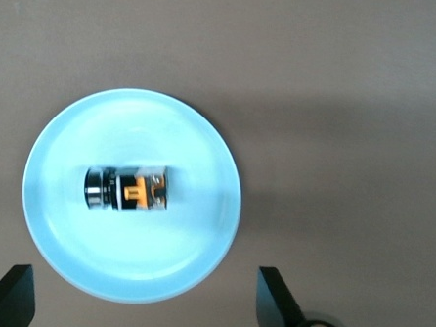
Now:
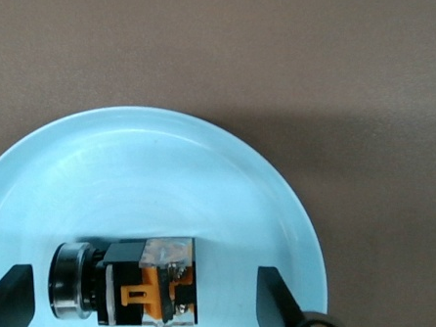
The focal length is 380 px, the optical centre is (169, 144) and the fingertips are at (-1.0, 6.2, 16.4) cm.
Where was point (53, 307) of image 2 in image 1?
[87, 201]
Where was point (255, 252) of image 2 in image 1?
[202, 174]
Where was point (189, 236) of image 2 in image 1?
[163, 165]
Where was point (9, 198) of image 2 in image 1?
[56, 143]
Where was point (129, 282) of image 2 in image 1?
[129, 186]
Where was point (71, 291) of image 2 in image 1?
[97, 193]
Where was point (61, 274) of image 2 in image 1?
[91, 183]
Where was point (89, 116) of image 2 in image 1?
[104, 94]
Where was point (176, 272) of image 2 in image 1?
[155, 181]
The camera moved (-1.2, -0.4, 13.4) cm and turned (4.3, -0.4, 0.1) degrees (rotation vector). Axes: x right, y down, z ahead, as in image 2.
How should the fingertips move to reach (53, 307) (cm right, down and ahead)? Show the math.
Same point in image 1: (87, 201)
Lens distortion: small
Corrected for the turn = (87, 201) rotated by (-4.3, 0.4, -0.1) degrees = (89, 231)
Disparity in y = 231 − 307 = -76 px
Pixels from centre = 231 − 144 = 87 px
Depth = (focal length × move down − pixels from centre × move ahead) ÷ disparity = (380 × (-0.4) − 87 × 13.4) ÷ (-76) = (-152 − 1165.8) ÷ (-76) = -1317.8 ÷ (-76) = 17.3 cm
Right of the camera ≈ -5.4 cm
Down from the camera ≈ 7.6 cm
Offset = (right, down, depth) − fingertips = (-5.4, 7.6, 17.3) − (-1.0, 6.2, 16.4) = (-4.4, 1.4, 0.9) cm
If I closed now, would that point be between the fingertips? maybe
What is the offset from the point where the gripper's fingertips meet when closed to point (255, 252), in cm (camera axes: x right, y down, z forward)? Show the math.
Same point in image 1: (202, 174)
Lens distortion: small
Corrected for the turn = (202, 174) rotated by (-4.3, 0.4, -0.1) degrees = (205, 203)
Disparity in x = 205 − 255 = -50 px
Pixels from centre = 205 − 169 = 36 px
Depth = (focal length × move right − pixels from centre × move ahead) ÷ disparity = (380 × (-1.2) − 36 × 13.4) ÷ (-50) = (-456 − 482.4) ÷ (-50) = -938.4 ÷ (-50) = 18.8 cm
Right of the camera = (x − centre x) × depth ÷ focal length = (255 − 169) × 18.8 ÷ 380 = 4.3 cm
Down from the camera = (y − centre y) × depth ÷ focal length = (252 − 144) × 18.8 ÷ 380 = 5.3 cm
Offset = (right, down, depth) − fingertips = (4.3, 5.3, 18.8) − (-1.0, 6.2, 16.4) = (5.3, -0.9, 2.4) cm
If I closed now, would that point be between the fingertips? no
